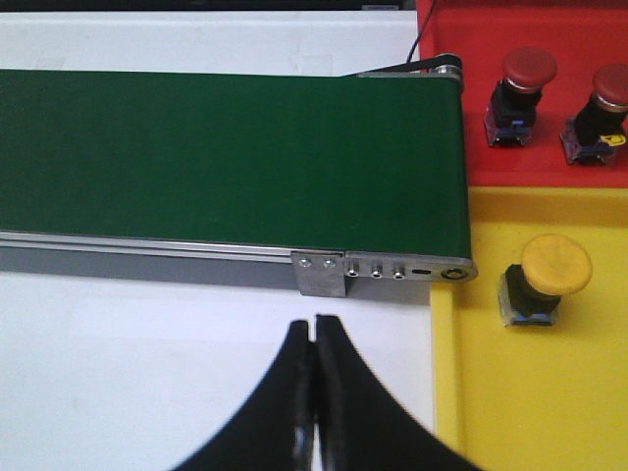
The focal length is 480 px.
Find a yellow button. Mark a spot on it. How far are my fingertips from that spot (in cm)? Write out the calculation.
Where the fingertips would meet: pixel (323, 356), depth ≈ 11.7 cm
Yellow button: pixel (556, 265), depth ≈ 27.6 cm
Ahead = object depth − fingertip depth = 27.6 − 11.7 = 15.9 cm
Right of the fingertips ≈ 13.6 cm
Down from the fingertips ≈ -0.8 cm
Straight-line distance = √(ahead² + right² + down²) = √(15.9² + 13.6² + (-0.8)²) = 20.9 cm
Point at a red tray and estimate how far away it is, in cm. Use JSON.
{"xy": [585, 33], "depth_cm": 47.4}
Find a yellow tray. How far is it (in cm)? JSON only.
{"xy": [533, 397], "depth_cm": 31.2}
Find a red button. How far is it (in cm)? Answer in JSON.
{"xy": [531, 68], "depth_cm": 35.3}
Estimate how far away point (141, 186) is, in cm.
33.5
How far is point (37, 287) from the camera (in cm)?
38.2
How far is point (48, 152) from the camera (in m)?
0.357
